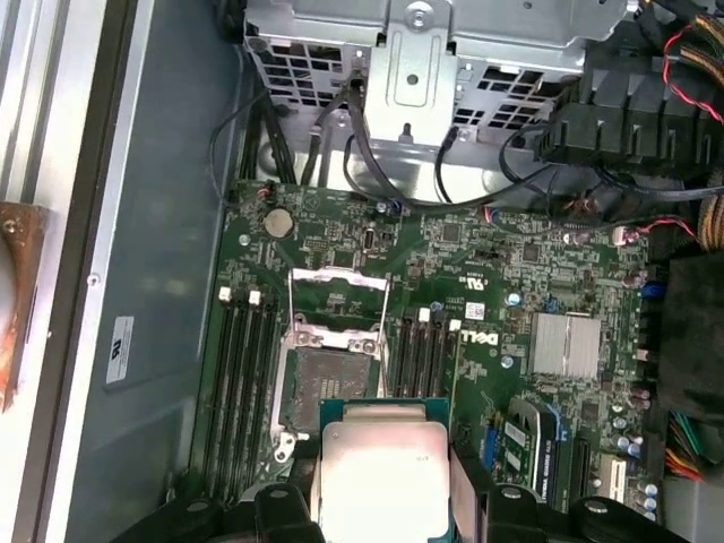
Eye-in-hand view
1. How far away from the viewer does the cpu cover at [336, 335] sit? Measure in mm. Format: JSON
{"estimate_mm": 307}
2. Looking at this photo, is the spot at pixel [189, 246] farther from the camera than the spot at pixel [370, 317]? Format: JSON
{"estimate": false}
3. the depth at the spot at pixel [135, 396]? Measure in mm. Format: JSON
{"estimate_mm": 227}
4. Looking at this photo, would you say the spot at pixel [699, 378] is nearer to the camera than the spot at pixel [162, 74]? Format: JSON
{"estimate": false}
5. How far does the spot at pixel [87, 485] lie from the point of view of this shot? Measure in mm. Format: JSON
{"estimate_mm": 194}
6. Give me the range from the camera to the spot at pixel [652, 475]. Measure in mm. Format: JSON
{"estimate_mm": 301}
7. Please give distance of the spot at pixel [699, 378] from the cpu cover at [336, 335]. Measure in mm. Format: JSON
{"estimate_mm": 217}
